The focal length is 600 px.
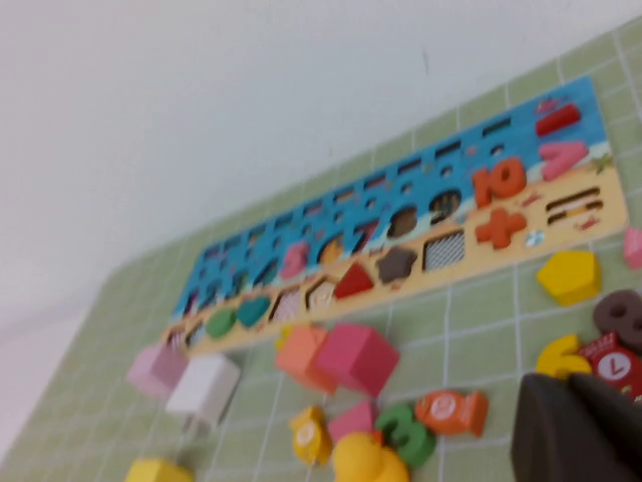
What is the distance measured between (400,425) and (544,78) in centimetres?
34.2

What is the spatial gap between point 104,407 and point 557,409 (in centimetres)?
59.4

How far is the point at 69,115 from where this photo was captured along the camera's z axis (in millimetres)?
708

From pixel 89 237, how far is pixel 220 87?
0.339 m

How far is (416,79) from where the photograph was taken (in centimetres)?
59.9

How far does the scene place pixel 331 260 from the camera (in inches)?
21.45

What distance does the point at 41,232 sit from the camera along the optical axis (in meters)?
0.866

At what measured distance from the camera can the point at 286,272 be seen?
567 mm

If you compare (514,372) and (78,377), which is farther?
(78,377)

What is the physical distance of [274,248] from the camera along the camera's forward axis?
24.64 inches

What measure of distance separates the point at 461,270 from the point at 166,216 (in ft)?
1.561

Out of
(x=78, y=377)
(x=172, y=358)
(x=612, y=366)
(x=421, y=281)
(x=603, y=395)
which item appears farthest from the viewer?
(x=78, y=377)

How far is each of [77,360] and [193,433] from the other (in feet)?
1.039

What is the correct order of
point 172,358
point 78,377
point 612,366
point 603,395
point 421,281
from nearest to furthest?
1. point 603,395
2. point 612,366
3. point 421,281
4. point 172,358
5. point 78,377

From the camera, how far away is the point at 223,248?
70.3 cm

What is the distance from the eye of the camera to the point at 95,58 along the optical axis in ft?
2.120

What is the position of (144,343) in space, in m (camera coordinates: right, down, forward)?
(-0.183, 0.103, 0.662)

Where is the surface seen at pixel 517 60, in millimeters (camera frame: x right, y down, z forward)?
(189, -175, 566)

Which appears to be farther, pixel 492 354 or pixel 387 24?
pixel 387 24

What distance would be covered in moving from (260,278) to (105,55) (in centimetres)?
28.8

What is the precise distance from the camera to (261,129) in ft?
2.209

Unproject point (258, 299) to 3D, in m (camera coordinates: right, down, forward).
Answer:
(-0.051, 0.048, 0.567)

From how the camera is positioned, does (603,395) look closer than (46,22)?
Yes
